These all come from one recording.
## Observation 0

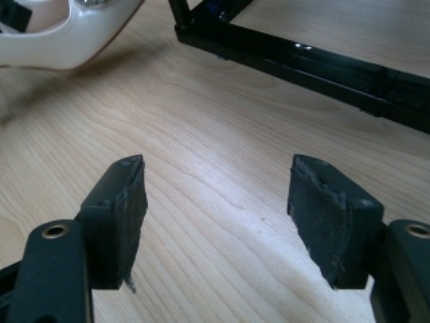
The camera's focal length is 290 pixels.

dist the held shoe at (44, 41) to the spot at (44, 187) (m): 0.126
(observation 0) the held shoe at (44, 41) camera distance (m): 0.241
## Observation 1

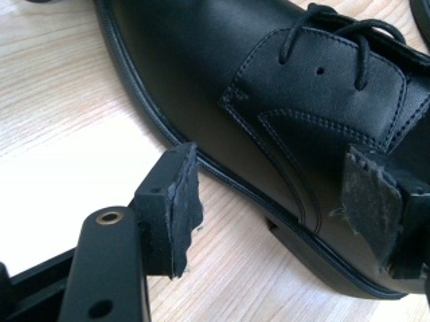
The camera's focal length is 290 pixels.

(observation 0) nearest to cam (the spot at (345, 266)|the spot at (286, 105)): spot at (345, 266)
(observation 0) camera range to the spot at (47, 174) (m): 0.235
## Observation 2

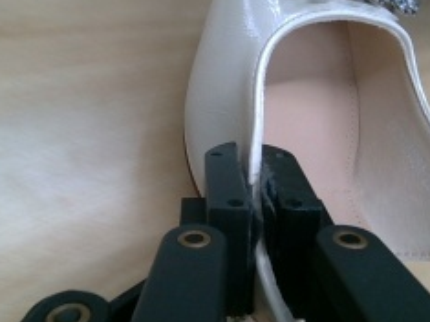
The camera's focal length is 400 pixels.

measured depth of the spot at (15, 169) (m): 0.141
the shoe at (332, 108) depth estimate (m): 0.180
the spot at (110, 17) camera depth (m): 0.172
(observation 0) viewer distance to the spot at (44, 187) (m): 0.227
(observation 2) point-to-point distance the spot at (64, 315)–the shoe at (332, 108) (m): 0.150
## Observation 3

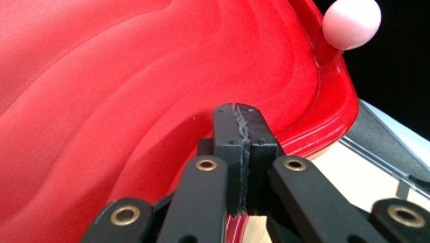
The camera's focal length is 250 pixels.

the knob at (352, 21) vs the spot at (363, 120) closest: knob at (352, 21)
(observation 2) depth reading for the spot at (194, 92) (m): 0.137
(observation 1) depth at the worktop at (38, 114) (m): 0.165
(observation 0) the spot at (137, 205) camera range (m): 0.086
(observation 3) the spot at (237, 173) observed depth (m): 0.080
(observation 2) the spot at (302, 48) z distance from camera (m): 0.177
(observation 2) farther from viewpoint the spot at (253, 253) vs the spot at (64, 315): spot at (253, 253)
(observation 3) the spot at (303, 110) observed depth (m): 0.146
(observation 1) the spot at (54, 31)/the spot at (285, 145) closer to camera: spot at (285, 145)
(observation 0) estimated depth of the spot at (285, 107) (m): 0.213
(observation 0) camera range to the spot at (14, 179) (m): 0.241
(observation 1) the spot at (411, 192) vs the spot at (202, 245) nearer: spot at (411, 192)
